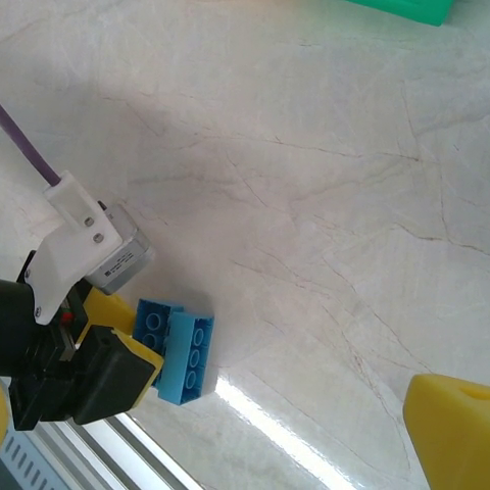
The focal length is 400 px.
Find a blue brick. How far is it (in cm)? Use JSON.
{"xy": [189, 331], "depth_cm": 28.8}
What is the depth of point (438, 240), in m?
0.254
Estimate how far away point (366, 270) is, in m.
0.270
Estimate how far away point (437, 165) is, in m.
0.260
